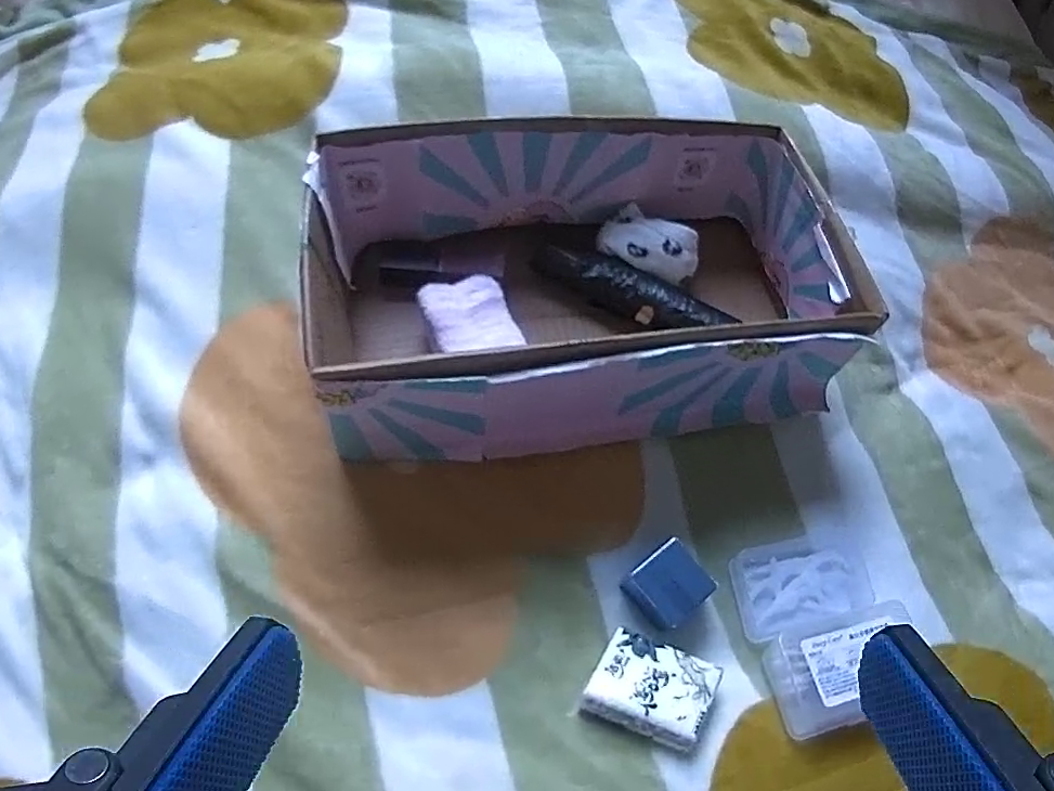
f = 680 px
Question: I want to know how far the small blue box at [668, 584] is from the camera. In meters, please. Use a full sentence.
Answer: The small blue box at [668, 584] has a depth from the camera of 0.350 m.

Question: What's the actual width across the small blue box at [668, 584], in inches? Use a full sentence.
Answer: The width across the small blue box at [668, 584] works out to 1.5 in.

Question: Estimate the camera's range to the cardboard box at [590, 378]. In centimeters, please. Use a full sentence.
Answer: The cardboard box at [590, 378] appears at a camera distance of 33.0 cm.

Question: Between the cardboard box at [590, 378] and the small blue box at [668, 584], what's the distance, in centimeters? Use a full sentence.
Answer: Measured in 3D, the distance from the cardboard box at [590, 378] to the small blue box at [668, 584] is 11.6 cm.

